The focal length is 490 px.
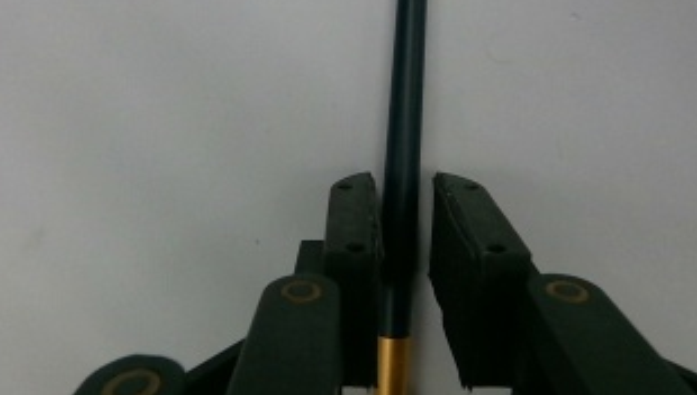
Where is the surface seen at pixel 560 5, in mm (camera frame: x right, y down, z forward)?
(46, -42, 104)

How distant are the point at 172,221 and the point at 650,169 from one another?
10.8cm

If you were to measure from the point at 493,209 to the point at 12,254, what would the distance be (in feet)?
0.366

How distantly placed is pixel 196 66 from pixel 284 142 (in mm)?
27

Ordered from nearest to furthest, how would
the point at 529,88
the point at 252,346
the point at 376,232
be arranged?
the point at 252,346 < the point at 376,232 < the point at 529,88

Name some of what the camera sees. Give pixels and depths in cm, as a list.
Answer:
- gold-tipped dark pencil (403, 140): 9.6 cm

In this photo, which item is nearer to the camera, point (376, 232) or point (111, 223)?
point (376, 232)

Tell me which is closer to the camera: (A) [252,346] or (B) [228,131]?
(A) [252,346]

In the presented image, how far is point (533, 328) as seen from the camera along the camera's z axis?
6.4 centimetres

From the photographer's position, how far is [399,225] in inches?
3.62

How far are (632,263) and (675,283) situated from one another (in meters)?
0.010

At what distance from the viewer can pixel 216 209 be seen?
0.114 m

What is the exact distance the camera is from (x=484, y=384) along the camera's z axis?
77mm

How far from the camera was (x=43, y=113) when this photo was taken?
4.53 inches

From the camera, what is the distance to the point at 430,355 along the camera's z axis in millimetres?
106

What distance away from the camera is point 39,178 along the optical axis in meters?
0.116

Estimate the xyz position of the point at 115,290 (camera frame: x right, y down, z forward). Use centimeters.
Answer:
(-5.5, 2.2, 11.7)

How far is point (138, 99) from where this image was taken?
0.371ft
